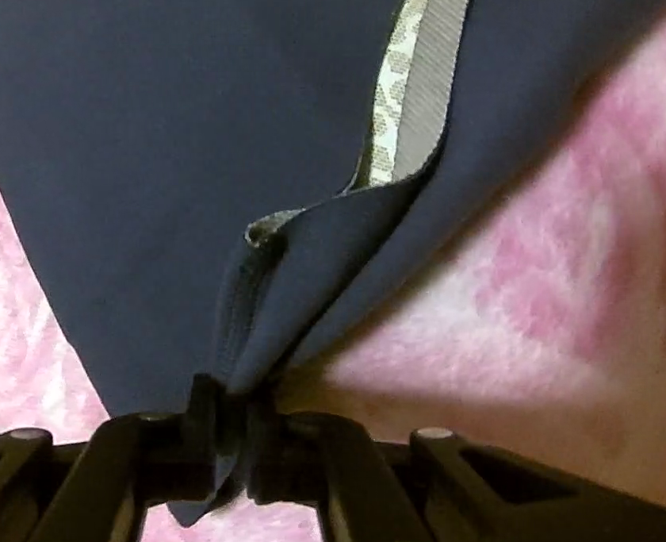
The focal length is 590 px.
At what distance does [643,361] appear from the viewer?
0.382 ft

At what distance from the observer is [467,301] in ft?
0.446

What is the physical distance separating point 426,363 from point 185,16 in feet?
0.464

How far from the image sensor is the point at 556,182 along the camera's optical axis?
13.0 centimetres

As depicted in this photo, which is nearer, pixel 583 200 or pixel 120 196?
pixel 583 200

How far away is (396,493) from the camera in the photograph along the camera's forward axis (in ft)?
0.270

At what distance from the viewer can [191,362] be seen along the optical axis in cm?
16.9

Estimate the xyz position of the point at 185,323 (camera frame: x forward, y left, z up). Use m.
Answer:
(0.173, 0.044, -0.016)

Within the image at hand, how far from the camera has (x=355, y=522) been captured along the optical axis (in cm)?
7.2

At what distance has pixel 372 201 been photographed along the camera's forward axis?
13.9cm

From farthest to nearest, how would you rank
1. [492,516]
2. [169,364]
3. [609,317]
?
[169,364] → [609,317] → [492,516]

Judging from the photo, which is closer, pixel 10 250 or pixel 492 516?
pixel 492 516

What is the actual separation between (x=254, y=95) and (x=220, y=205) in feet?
0.115

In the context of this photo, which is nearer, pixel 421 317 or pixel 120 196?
pixel 421 317

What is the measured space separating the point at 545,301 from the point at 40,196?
0.185m

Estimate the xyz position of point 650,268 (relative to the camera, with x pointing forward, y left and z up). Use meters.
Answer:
(0.118, -0.071, 0.000)

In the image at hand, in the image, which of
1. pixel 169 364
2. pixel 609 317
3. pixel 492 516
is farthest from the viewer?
pixel 169 364

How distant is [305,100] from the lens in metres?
0.161

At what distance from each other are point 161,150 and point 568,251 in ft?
0.424

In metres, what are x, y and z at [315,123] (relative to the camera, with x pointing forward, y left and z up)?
(0.158, 0.004, 0.040)

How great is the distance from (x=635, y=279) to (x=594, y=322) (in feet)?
0.044

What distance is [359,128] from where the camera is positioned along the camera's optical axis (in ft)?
0.492

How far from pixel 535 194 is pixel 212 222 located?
3.67 inches
